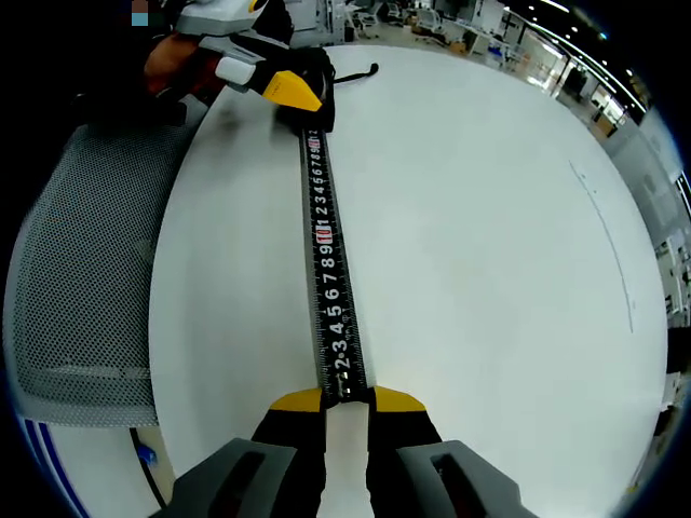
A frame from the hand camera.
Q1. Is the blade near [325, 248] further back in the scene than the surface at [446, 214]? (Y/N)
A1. N

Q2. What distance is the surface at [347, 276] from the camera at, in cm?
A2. 13.5 centimetres.

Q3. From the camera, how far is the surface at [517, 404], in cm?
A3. Roughly 12.0 centimetres.

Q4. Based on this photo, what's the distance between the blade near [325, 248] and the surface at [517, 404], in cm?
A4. Just about 18.9 centimetres.

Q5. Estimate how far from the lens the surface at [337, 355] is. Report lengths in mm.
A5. 115 millimetres, roughly.

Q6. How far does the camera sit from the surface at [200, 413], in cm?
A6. Somewhere near 12.1 centimetres.

